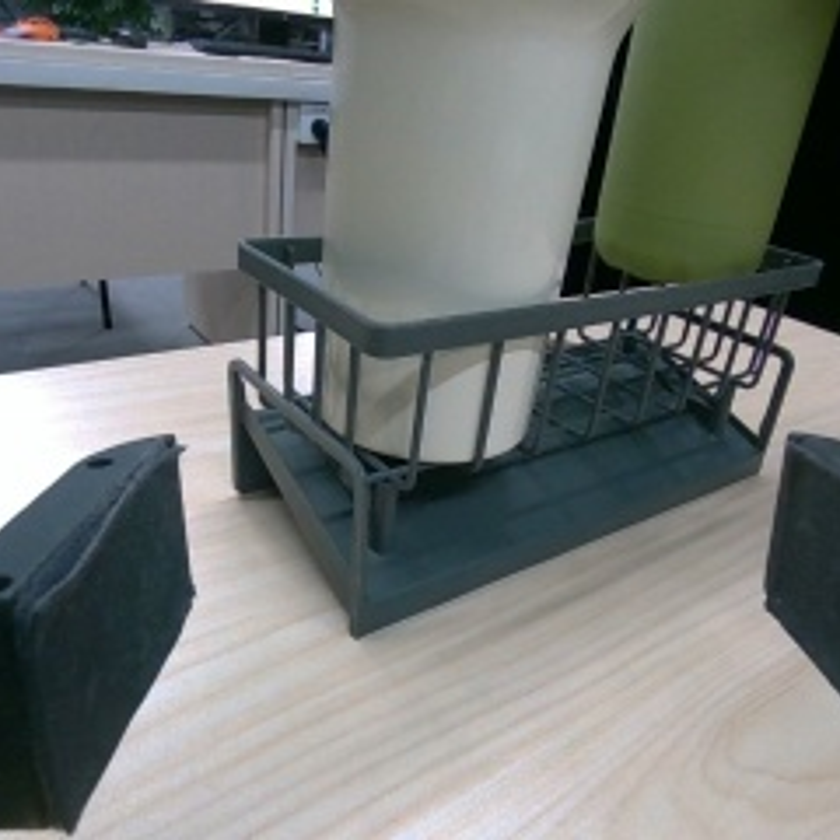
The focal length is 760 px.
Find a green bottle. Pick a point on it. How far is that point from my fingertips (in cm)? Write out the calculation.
Where the fingertips would meet: at (484, 470), depth ~ 11.4 cm
Green bottle: at (726, 54), depth ~ 26.7 cm
Forward = object depth - fingertip depth = 26.7 - 11.4 = 15.3 cm
Right of the fingertips ~ 9.9 cm
Down from the fingertips ~ -13.7 cm
Distance = sqrt(forward**2 + right**2 + down**2) = sqrt(15.3**2 + 9.9**2 + (-13.7)**2) = 22.8 cm
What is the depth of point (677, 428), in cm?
35.7
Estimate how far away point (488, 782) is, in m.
0.201
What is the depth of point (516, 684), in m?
0.234
